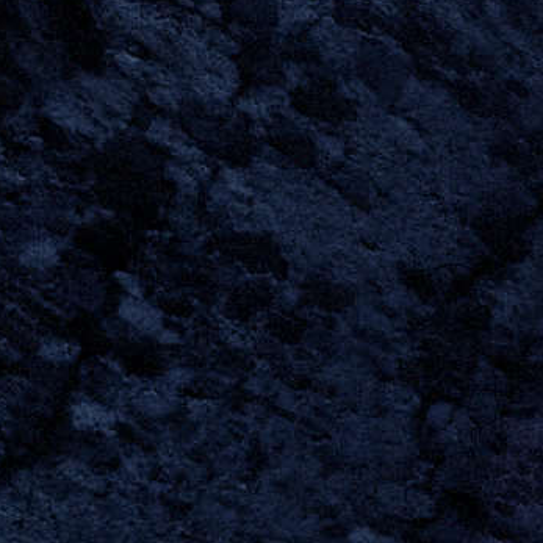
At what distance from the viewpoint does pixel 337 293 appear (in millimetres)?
2166

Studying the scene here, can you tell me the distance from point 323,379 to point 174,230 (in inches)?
33.7

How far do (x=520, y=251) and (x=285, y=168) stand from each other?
49.1 inches

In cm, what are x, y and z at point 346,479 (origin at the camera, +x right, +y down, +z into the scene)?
(31, 88, 201)

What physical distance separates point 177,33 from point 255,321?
118 centimetres

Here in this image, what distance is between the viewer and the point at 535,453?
209cm

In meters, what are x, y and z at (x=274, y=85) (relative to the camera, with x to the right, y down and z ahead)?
(0.00, -0.76, 2.24)

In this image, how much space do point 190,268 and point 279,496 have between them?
3.21ft

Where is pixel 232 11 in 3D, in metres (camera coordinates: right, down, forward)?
(-0.17, -1.04, 2.23)

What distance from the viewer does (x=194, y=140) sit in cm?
207

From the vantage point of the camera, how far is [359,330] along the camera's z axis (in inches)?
85.5

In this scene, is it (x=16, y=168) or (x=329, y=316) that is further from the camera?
(x=329, y=316)

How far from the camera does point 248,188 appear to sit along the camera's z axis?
2.11 m

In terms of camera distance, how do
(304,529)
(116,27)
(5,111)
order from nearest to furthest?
(5,111)
(304,529)
(116,27)

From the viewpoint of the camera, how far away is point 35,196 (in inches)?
71.3

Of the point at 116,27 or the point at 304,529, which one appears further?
the point at 116,27

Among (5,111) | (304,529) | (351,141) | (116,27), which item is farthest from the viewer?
(351,141)

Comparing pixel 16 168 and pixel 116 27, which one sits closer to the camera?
pixel 16 168

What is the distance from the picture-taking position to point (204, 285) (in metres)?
1.97

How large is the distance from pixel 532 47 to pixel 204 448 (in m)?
2.56

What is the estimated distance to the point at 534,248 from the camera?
8.44 ft

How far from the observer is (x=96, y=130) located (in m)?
1.93

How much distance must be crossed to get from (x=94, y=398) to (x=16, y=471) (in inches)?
14.1
